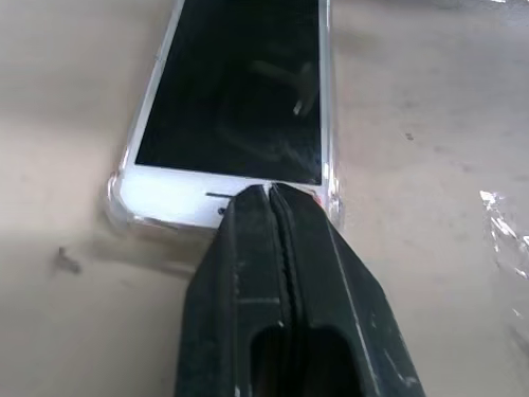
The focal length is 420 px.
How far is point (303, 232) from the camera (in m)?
0.074
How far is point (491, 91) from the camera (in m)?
0.128
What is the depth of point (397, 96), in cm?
12.5
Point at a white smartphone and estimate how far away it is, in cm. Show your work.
Position in the image: (232, 118)
Edges: (148, 87), (329, 107)
Size in pixels = √((329 - 148)² + (107 - 87)²) = 182 px
Actual size ≈ 5.2 cm
Depth = focal length · actual size / size in pixels = 420 · 5.2 / 182 = 12.0 cm
